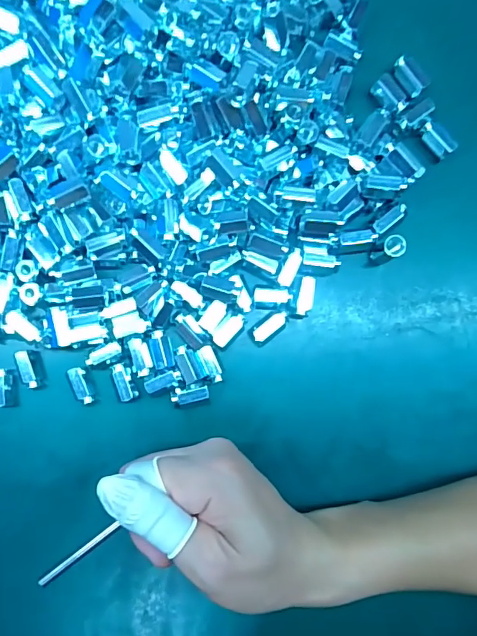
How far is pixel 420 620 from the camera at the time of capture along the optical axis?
0.854 ft

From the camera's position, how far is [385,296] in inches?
11.40

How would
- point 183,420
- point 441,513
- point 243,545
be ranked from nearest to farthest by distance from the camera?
point 243,545, point 441,513, point 183,420

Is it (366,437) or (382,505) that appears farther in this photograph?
(366,437)

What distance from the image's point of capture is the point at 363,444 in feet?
0.910

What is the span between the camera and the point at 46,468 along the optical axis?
0.259 metres

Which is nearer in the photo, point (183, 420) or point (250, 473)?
point (250, 473)

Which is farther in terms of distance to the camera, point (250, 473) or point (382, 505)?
point (382, 505)

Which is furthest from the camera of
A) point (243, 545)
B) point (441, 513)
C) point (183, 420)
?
point (183, 420)

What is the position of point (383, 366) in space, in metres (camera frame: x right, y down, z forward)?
(0.083, 0.032, 0.285)

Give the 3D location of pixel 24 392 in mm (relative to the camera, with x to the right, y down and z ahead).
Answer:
(-126, 45, 262)

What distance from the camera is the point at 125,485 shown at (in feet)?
0.623

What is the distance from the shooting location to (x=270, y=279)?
279 mm

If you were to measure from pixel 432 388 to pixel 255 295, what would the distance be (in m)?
0.118

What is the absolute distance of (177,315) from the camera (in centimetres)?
26.6

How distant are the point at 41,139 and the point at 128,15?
7.1 centimetres

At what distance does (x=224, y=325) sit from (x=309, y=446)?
0.283 ft

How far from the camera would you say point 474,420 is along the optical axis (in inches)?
11.28

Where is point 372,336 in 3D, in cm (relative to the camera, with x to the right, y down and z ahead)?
(7.6, 1.5, 28.7)

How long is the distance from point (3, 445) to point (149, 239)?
146mm

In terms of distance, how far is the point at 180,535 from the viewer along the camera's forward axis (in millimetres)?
190

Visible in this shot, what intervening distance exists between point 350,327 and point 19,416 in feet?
0.655

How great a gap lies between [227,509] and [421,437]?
141 mm
